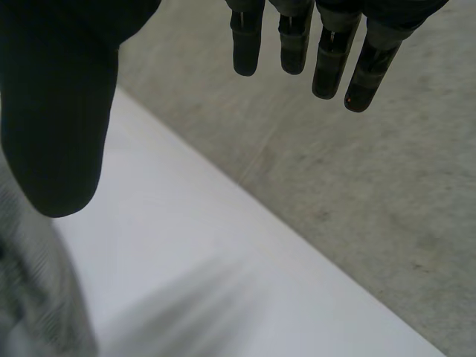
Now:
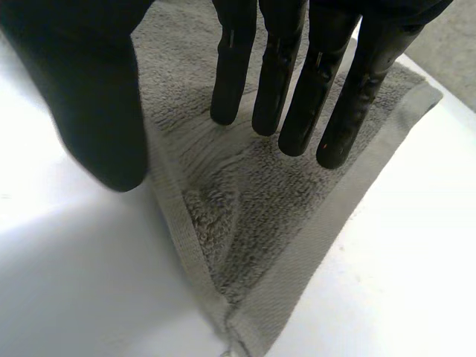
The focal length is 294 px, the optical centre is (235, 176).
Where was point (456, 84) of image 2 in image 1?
[302, 228]
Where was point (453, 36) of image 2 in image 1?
[291, 190]
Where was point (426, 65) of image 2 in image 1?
[277, 212]
